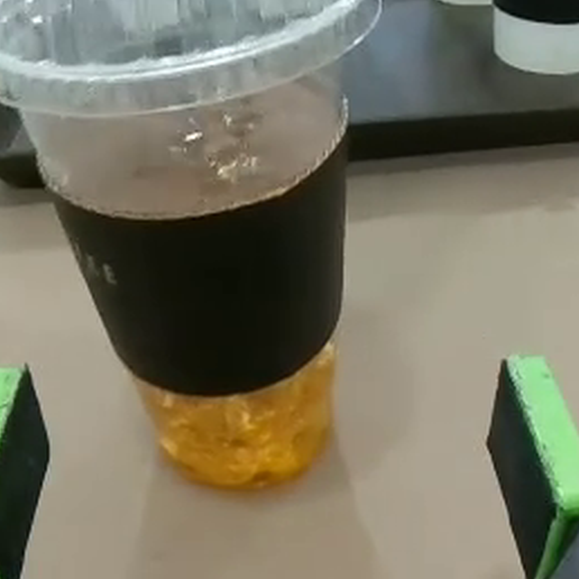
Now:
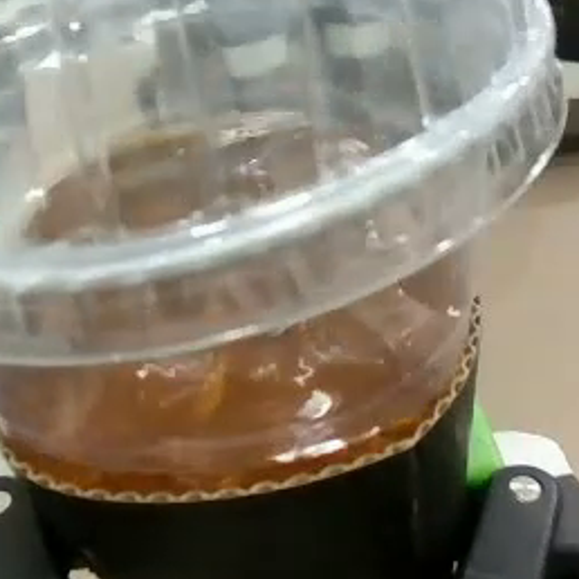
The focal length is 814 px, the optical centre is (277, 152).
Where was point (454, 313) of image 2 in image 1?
moved
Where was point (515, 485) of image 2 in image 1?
on the gripper
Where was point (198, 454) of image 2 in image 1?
moved
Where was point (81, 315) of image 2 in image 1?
moved
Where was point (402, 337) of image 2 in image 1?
moved
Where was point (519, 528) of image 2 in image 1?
on the gripper
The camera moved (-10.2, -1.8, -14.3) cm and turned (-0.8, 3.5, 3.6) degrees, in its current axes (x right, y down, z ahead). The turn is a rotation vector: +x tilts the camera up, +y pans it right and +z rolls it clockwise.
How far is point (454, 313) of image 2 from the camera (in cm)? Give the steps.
In image 1: it moved, so can't triangulate
Estimated depth: about 8.8 cm
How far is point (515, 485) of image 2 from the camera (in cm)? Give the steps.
In image 1: it moves with the camera, so can't triangulate
Estimated depth: about 9.8 cm
